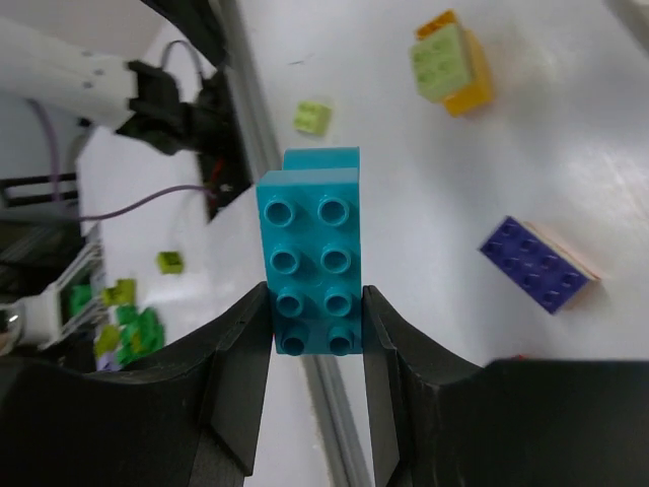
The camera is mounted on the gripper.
The distance from the camera to the lime green lego located at (440, 58) is 27 centimeters.
For the lime green lego located at (440, 58), the width is 4 centimeters.
